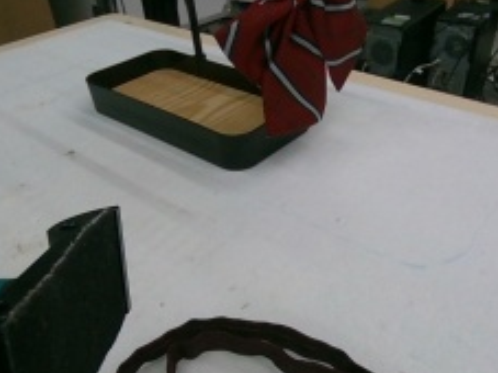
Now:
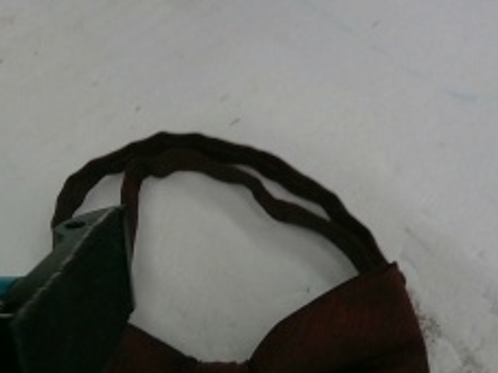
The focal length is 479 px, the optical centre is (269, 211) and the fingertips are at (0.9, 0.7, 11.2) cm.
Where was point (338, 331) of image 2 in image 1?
out of view
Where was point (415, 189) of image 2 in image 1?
[400, 340]
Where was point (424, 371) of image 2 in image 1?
out of view
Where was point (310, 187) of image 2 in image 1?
[319, 348]
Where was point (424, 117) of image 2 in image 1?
[391, 284]
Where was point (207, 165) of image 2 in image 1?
[233, 342]
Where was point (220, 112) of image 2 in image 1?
[232, 300]
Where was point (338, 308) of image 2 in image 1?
out of view
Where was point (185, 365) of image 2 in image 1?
out of view
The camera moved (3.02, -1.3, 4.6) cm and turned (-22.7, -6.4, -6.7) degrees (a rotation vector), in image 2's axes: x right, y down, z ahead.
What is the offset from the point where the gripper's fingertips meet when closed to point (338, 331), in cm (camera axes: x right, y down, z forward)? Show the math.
In image 1: out of view, so can't triangulate
Depth by eye ≈ 13.3 cm
Right of the camera = (x − centre x) × depth / focal length = (338 − 269) × 13.3 / 479 = 1.9 cm
Down from the camera = (y − centre y) × depth / focal length = (331 − 211) × 13.3 / 479 = 3.3 cm
Offset = (right, down, depth) − fingertips = (1.9, 3.3, 13.3) − (0.9, 0.7, 11.2) = (1.0, 2.6, 2.1) cm
If I closed now, would that point be between the fingertips? no
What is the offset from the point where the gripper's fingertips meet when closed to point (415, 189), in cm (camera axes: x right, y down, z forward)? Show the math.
In image 1: (400, 340)
Lens distortion: small
Corrected for the turn = (400, 340) rotated by (22.7, 6.4, 6.7) degrees = (450, 166)
Disparity in x = 450 − 415 = 35 px
Pixels from centre = 450 − 269 = 181 px
Depth = (focal length × move right − pixels from centre × move ahead) / disparity = (479 × 3.02 − 181 × 4.6) / 35 = (1446.58 − 832.6) / 35 = 613.98 / 35 = 17.5 cm
Right of the camera = (x − centre x) × depth / focal length = (415 − 269) × 17.5 / 479 = 5.3 cm
Down from the camera = (y − centre y) × depth / focal length = (189 − 211) × 17.5 / 479 = -0.8 cm
Offset = (right, down, depth) − fingertips = (5.3, -0.8, 17.5) − (0.9, 0.7, 11.2) = (4.4, -1.5, 6.3) cm
If I closed now, would that point be between the fingertips? no
